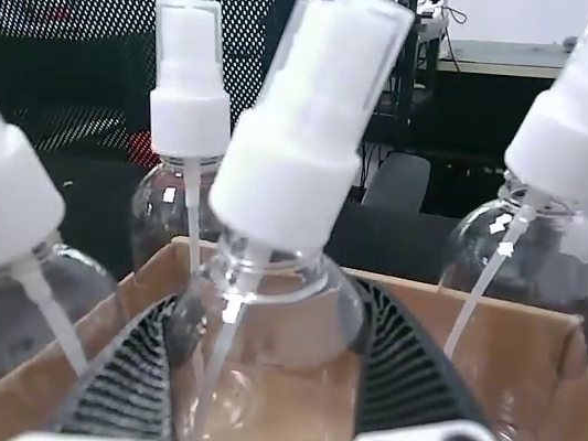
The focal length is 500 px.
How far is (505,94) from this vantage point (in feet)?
5.597

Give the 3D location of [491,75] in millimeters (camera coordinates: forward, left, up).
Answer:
(1705, -676, 497)

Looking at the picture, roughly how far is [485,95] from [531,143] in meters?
1.788

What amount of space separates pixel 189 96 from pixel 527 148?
89 mm

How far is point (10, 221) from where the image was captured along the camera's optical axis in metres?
0.094

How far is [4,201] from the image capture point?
0.092 meters

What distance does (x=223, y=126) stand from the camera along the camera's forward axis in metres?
0.148

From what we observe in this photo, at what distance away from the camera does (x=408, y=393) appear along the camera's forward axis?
3.62 inches

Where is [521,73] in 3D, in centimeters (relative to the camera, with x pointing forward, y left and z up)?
(164.8, -75.1, 48.7)

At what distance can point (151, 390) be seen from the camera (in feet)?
0.304

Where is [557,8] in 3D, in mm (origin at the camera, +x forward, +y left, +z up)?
(1720, -913, 736)

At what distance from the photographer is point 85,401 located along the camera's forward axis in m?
0.089

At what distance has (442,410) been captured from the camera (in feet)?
0.287

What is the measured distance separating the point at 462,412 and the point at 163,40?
0.115 m

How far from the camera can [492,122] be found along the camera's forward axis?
1767 mm

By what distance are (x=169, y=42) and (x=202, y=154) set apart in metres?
0.032
